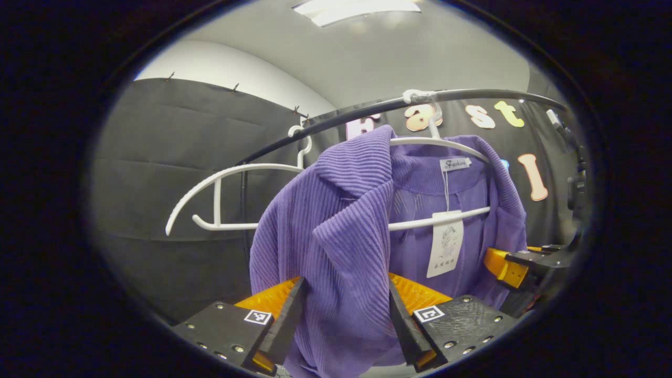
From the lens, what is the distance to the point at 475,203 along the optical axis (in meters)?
0.159

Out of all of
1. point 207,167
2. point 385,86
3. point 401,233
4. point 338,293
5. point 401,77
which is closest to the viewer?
point 338,293

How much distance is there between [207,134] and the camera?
27.93 inches

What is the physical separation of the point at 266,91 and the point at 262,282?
190.2 centimetres

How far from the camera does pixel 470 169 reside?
16.4cm

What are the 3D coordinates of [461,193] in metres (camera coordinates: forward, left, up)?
(0.166, -0.156, -0.004)

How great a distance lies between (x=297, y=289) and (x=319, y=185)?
0.304 feet

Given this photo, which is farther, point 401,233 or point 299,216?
point 401,233

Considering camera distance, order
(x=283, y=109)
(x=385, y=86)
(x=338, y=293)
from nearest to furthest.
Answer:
(x=338, y=293)
(x=283, y=109)
(x=385, y=86)

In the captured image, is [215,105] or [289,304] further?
[215,105]

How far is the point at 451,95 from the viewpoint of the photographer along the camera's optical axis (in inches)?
6.16

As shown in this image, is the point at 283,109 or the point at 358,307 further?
the point at 283,109

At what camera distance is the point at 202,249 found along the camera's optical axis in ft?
1.962

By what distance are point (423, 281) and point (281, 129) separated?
1.297m

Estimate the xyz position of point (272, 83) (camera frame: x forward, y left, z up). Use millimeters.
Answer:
(1438, 715, 1381)

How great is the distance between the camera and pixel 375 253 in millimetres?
91

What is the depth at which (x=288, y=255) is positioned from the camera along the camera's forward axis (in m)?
0.117

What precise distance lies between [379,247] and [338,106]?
3.195 meters

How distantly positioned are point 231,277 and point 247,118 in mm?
1129

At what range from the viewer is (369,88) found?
7.256 feet

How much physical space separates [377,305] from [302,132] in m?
0.307

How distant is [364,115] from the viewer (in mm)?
232

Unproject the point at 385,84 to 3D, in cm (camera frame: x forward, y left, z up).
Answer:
(207.0, -78.7, 190.4)
